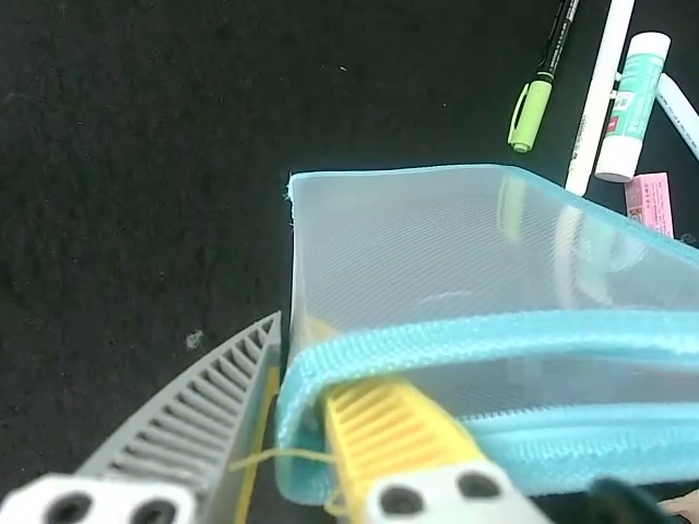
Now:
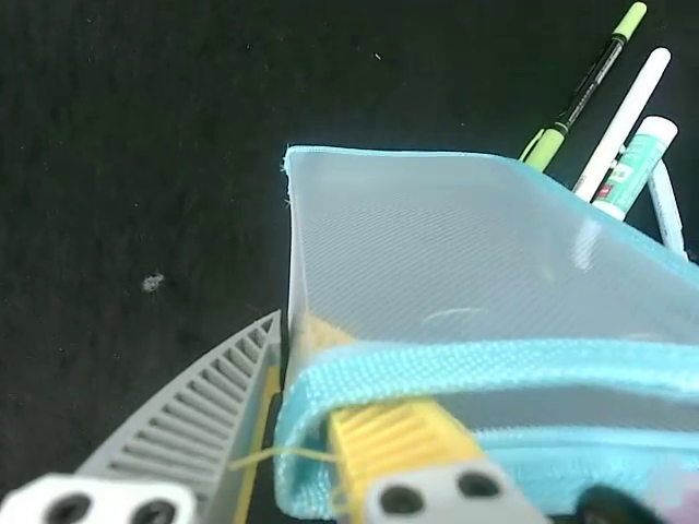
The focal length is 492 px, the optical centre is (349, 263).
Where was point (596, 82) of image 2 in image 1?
[569, 19]
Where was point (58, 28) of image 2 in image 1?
[56, 138]
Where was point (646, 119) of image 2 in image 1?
[633, 39]
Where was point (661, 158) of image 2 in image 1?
[662, 72]
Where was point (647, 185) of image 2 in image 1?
[656, 103]
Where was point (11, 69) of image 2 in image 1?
[26, 186]
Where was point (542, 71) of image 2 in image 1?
[510, 27]
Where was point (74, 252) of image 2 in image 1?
[120, 332]
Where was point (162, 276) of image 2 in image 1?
[200, 332]
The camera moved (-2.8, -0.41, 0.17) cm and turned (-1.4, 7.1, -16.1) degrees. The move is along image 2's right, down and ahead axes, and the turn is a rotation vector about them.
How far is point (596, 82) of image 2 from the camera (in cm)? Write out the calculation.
In image 1: (569, 19)
Lens distortion: small
Without the rotation = (569, 19) rotated by (1.4, -7.1, 16.1) degrees = (559, 77)
Shift in x = 559 - 596 = -37 px
Pixels from centre = 559 - 349 = 210 px
Depth = (focal length · move right - pixels from centre · move ahead) / shift = (492 · (-2.8) - 210 · 0.17) / (-37) = (-1377.6 - 35.7) / (-37) = -1413.3 / (-37) = 38.2 cm
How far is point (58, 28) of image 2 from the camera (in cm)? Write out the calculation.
In image 1: (56, 138)
Lens distortion: small
Without the rotation = (56, 138) rotated by (1.4, -7.1, 16.1) degrees = (18, 22)
Shift in x = 18 - 58 = -40 px
Pixels from centre = 18 - 349 = -331 px
Depth = (focal length · move right - pixels from centre · move ahead) / shift = (492 · (-2.8) - (-331) · 0.17) / (-40) = (-1377.6 - (-56.27)) / (-40) = -1321.33 / (-40) = 33.0 cm
